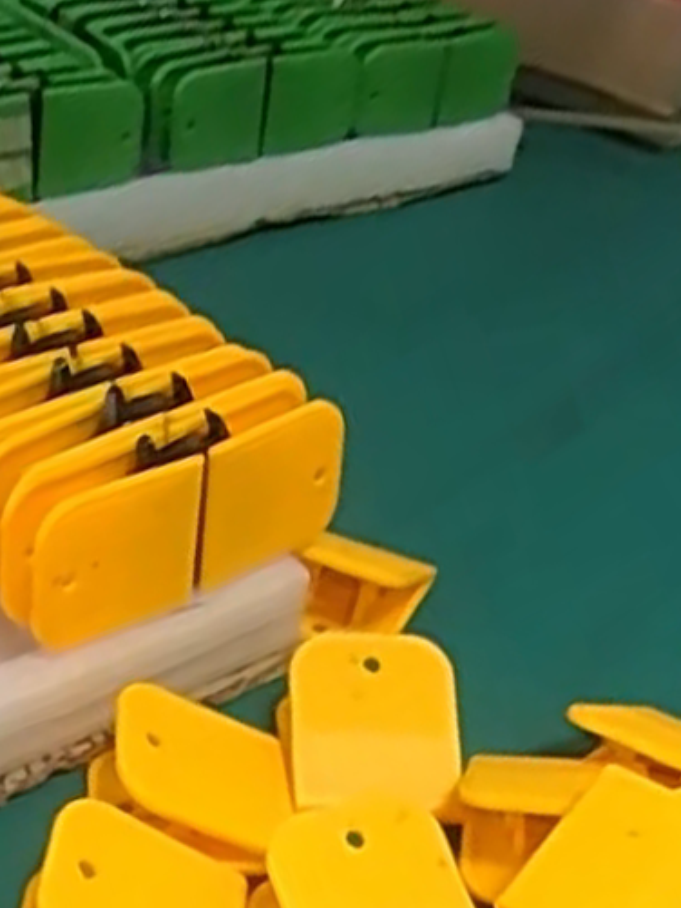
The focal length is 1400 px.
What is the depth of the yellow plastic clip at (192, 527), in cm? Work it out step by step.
Edge pixels: (0, 583), (345, 436)
True size ≈ 10.9 cm
Size in the image = √((345 - 0)² + (583 - 436)²) = 375 px
Distance from the camera = focal length · true size / size in the image = 1400 · 10.9 / 375 = 40.7 cm
